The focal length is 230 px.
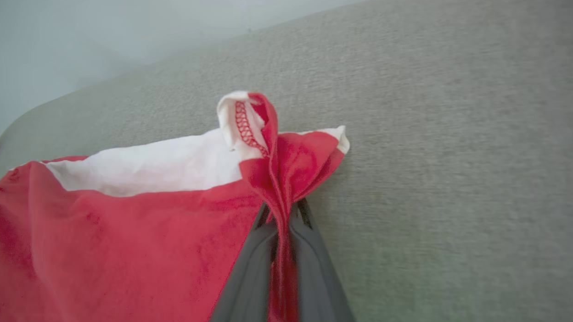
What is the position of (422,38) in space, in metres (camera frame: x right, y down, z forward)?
(0.091, -0.083, 0.149)

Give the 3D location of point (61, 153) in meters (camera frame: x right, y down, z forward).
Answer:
(-0.245, -0.008, 0.237)

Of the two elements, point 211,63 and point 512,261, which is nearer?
point 512,261

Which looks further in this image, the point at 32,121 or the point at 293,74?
the point at 32,121

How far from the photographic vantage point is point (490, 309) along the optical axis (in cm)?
8.4

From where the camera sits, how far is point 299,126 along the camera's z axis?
14.6 cm

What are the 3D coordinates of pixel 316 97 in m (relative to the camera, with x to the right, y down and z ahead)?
(0.020, -0.043, 0.153)

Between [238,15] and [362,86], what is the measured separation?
316 mm

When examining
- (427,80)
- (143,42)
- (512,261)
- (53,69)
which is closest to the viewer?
(512,261)

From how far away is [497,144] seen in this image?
0.350ft

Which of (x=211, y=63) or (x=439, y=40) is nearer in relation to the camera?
(x=439, y=40)

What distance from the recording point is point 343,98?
14.6cm

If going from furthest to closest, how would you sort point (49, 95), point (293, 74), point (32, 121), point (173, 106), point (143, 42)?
1. point (49, 95)
2. point (143, 42)
3. point (32, 121)
4. point (173, 106)
5. point (293, 74)

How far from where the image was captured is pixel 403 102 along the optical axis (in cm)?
13.2

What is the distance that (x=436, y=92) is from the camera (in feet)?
0.420

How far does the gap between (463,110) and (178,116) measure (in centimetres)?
20.2

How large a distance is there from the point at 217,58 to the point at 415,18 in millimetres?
172

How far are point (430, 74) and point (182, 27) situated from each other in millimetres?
413

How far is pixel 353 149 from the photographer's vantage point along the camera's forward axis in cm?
12.8

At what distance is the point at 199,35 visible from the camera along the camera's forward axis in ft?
1.321

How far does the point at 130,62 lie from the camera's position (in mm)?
473

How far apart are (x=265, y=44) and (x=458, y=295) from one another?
21.7 centimetres

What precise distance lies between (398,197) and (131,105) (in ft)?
0.851
